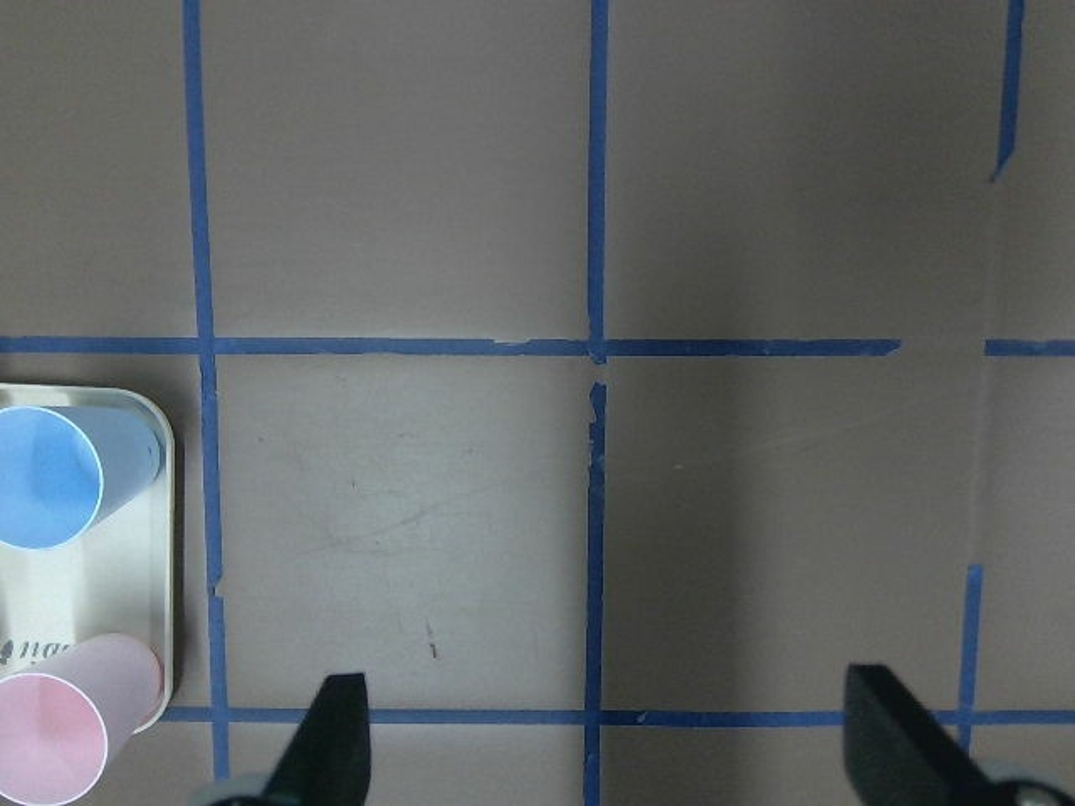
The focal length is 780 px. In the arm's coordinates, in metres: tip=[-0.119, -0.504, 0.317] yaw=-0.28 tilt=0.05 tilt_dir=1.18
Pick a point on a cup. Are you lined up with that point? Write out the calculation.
Cup: pixel (76, 462)
Going straight down, the gripper lands at: (564, 462)
Error right in the picture ≈ -0.289 m
Error up in the picture ≈ 0.011 m
Picture right, in the arm's axes = (cos(yaw), sin(yaw)) = (cos(-0.28), sin(-0.28)) = (0.961, -0.276)
Picture up, in the arm's axes = (-sin(yaw), cos(yaw)) = (0.276, 0.961)
Move = error right × picture right + error up × picture up = -0.289 × (0.961, -0.276) + 0.011 × (0.276, 0.961) = (-0.275, 0.090) m
Goal = tip + move = (-0.119, -0.504) + (-0.275, 0.090) = (-0.394, -0.414) m
Length of the move = √((-0.275)² + 0.090²) = 0.289 m
Lined up (within 0.02 m)? 0.289 ≥ 0.02, so no
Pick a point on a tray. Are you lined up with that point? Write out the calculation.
Tray: pixel (110, 580)
Going straight down, the gripper lands at: (564, 462)
Error right in the picture ≈ -0.290 m
Error up in the picture ≈ -0.069 m
Picture right, in the arm's axes = (cos(yaw), sin(yaw)) = (cos(-0.28), sin(-0.28)) = (0.961, -0.276)
Picture up, in the arm's axes = (-sin(yaw), cos(yaw)) = (0.276, 0.961)
Move = error right × picture right + error up × picture up = -0.290 × (0.961, -0.276) + (-0.069) × (0.276, 0.961) = (-0.298, 0.014) m
Goal = tip + move = (-0.119, -0.504) + (-0.298, 0.014) = (-0.417, -0.490) m
Length of the move = √((-0.298)² + 0.014²) = 0.298 m
Lined up (within 0.02 m)? 0.298 ≥ 0.02, so no
